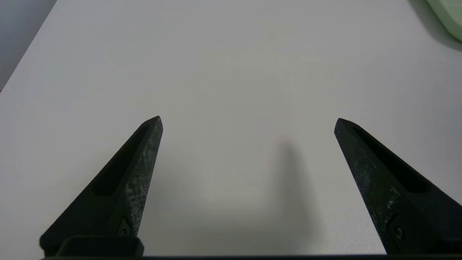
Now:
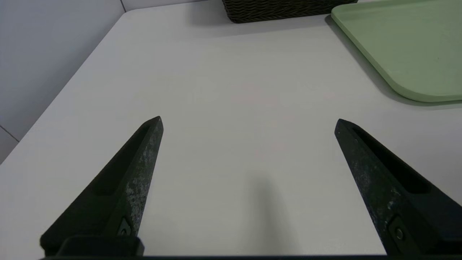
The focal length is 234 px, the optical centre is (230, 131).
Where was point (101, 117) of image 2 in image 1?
[87, 62]
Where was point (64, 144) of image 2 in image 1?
[48, 95]
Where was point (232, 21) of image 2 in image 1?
out of view
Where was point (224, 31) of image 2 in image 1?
out of view
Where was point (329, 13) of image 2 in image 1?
out of view
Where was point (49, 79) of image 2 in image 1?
[22, 12]
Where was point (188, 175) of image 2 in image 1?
[189, 136]
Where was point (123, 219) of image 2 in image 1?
on the gripper
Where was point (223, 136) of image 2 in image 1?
[230, 89]
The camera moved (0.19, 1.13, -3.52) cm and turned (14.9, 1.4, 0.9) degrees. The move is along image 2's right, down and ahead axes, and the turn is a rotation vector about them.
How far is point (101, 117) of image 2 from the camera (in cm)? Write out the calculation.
In image 1: (87, 62)
Lens distortion: small
With the camera's turn undone = (87, 62) rotated by (-14.9, -1.4, -0.9) degrees = (84, 126)
Shift in x = 84 - 101 = -17 px
Pixels from centre = 84 - 230 = -146 px
Depth = (focal length × move right - pixels from centre × move ahead) / shift = (234 × 0.19 - (-146) × (-3.52)) / (-17) = (44.46 - 513.92) / (-17) = -469.46 / (-17) = 27.6 cm
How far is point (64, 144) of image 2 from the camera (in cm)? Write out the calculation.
In image 1: (48, 95)
Lens distortion: small
With the camera's turn undone = (48, 95) rotated by (-14.9, -1.4, -0.9) degrees = (39, 159)
Shift in x = 39 - 64 = -25 px
Pixels from centre = 39 - 230 = -191 px
Depth = (focal length × move right - pixels from centre × move ahead) / shift = (234 × 0.19 - (-191) × (-3.52)) / (-25) = (44.46 - 672.32) / (-25) = -627.86 / (-25) = 25.1 cm
